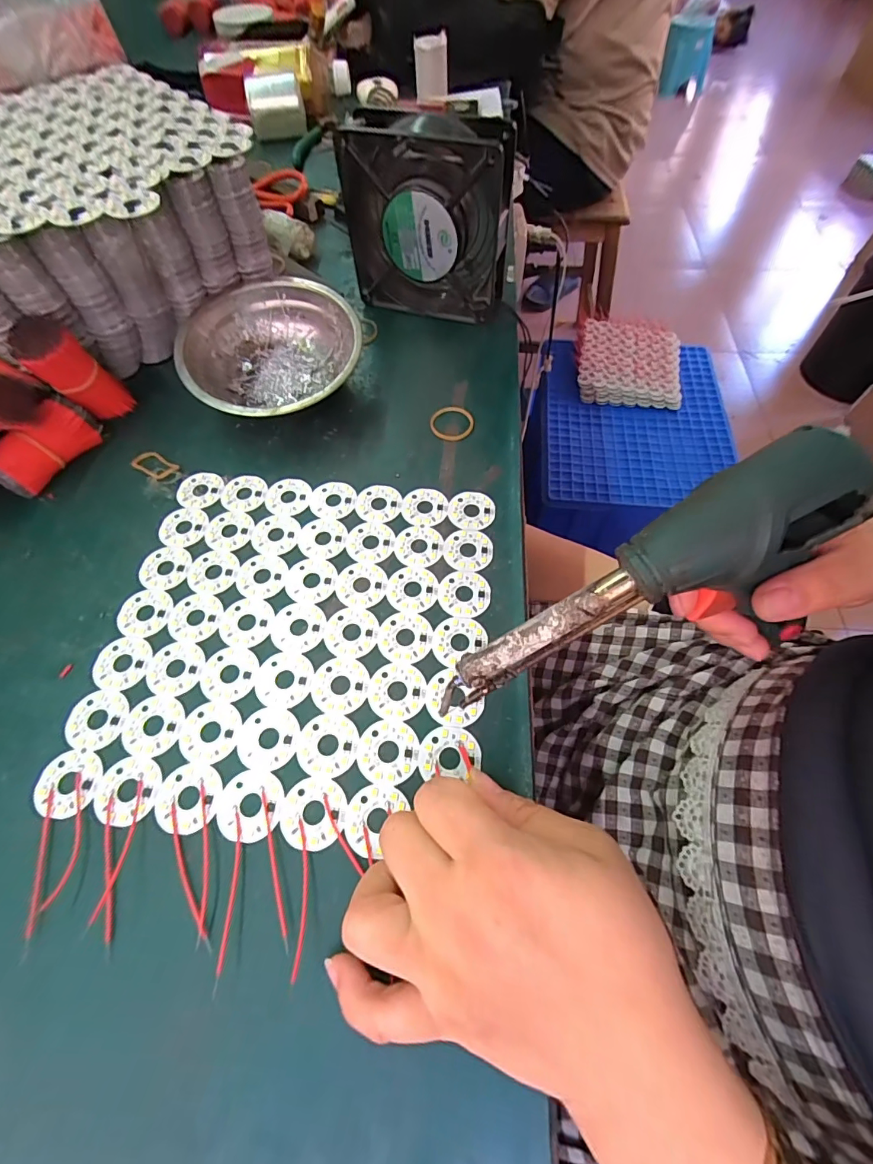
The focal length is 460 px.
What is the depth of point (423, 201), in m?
0.337
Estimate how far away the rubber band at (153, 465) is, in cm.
32.5
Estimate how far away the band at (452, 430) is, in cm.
34.2
